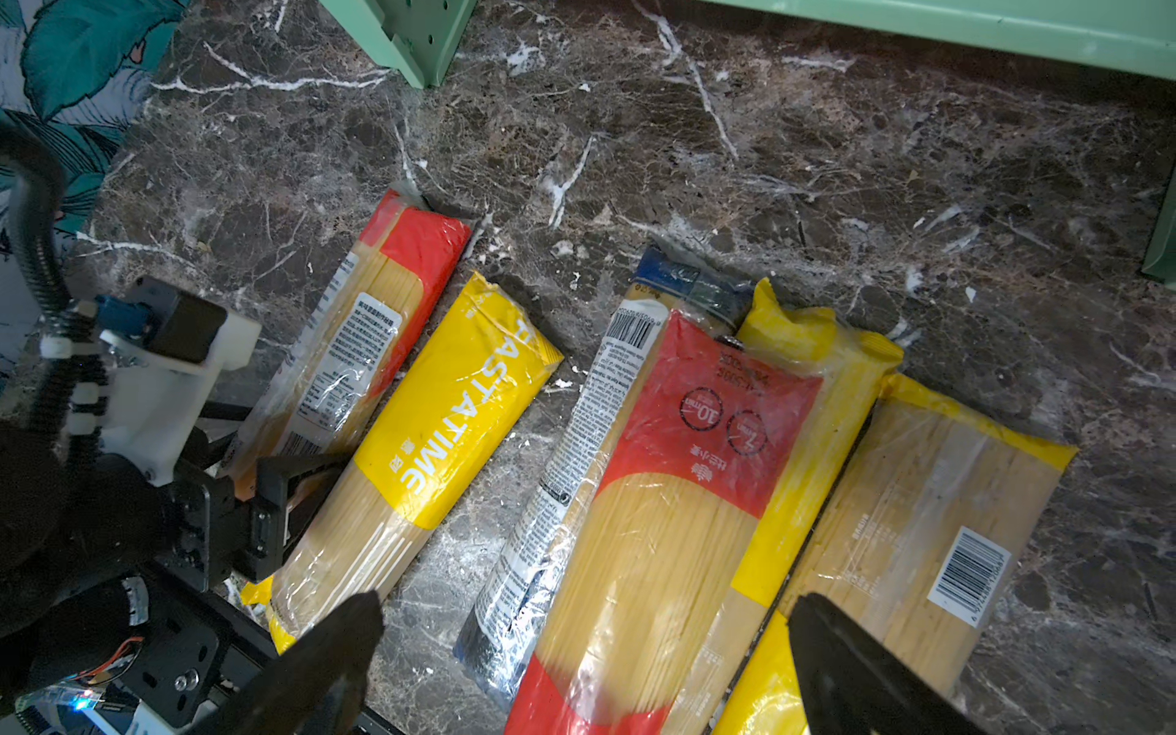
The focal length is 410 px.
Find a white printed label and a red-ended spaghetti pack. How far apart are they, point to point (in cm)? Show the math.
White printed label: at (977, 560), depth ≈ 20.1 cm
Red-ended spaghetti pack: at (720, 409), depth ≈ 20.5 cm
Difference in the image plane ≈ 14.3 cm
Depth difference = 20.5 − 20.1 = 0.4 cm
Total distance = √(difference in the image plane² + depth difference²) = √(14.3² + 0.4²) = 14.3 cm
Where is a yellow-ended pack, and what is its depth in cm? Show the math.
Location: (487, 361)
Edge pixels: (279, 648), (522, 310)
Size in pixels = √((522 − 279)² + (648 − 310)²) = 416 px
Real size ≈ 26.3 cm
Depth = focal length × real size / size in pixels = 410 × 26.3 / 416 = 25.9 cm
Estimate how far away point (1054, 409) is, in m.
0.23
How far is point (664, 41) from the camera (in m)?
0.31
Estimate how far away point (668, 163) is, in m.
0.29
